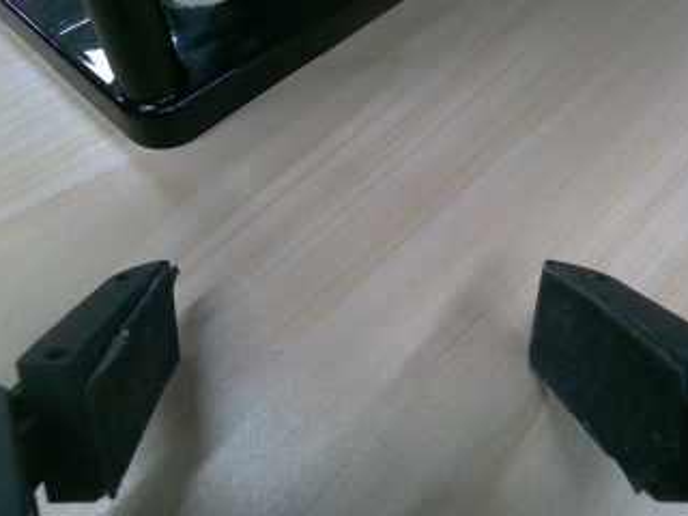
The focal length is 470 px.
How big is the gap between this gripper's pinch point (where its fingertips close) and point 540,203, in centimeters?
5.7

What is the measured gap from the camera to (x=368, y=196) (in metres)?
0.125

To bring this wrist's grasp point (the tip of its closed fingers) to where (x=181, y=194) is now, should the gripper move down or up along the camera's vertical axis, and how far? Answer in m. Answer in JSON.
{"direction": "up", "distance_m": 0.024}

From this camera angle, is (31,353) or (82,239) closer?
(31,353)

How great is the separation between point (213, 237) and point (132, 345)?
1.91 inches

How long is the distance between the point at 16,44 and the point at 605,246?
18.6 cm

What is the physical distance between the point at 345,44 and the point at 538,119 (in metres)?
0.065

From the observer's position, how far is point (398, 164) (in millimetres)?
130

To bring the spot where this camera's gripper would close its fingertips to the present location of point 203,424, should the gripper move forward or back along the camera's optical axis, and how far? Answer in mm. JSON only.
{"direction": "back", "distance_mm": 19}

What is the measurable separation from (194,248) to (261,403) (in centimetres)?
4.2

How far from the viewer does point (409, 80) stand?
147 millimetres

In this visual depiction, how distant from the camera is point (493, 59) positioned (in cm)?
15.4

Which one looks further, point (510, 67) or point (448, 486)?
point (510, 67)

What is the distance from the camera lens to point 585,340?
78 millimetres

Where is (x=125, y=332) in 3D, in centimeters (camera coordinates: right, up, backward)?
(-3.3, -1.1, -6.9)

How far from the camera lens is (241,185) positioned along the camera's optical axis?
0.123 metres

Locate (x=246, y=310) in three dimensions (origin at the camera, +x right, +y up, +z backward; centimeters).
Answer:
(-2.3, -1.2, -10.7)

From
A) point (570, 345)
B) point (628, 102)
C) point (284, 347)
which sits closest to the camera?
point (570, 345)

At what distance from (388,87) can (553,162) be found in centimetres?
5.3

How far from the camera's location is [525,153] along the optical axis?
0.444ft

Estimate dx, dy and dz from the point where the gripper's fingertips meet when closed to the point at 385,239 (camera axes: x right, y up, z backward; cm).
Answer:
(0.9, 1.2, -0.5)

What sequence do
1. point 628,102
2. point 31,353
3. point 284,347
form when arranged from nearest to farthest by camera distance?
point 31,353, point 284,347, point 628,102

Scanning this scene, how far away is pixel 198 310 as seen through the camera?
10.6 centimetres

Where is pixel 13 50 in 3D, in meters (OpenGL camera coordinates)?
(-0.106, 0.067, -0.142)

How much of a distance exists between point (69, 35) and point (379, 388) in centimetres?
13.1

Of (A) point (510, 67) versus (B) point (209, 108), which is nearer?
(B) point (209, 108)

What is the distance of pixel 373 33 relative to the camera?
0.156 meters
